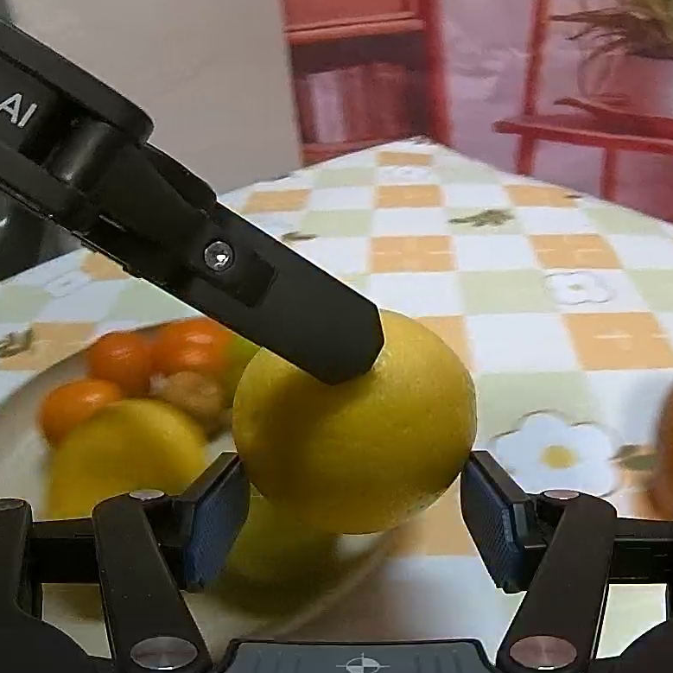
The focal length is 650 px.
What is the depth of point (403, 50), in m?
0.805
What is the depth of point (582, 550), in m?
0.079
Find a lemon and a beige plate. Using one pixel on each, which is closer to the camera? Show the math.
Lemon: pixel (358, 455), depth ≈ 12.0 cm
Beige plate: pixel (3, 459), depth ≈ 25.5 cm
Comparison: 12.0 < 25.5
Closer to the camera: lemon
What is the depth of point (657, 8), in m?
0.729
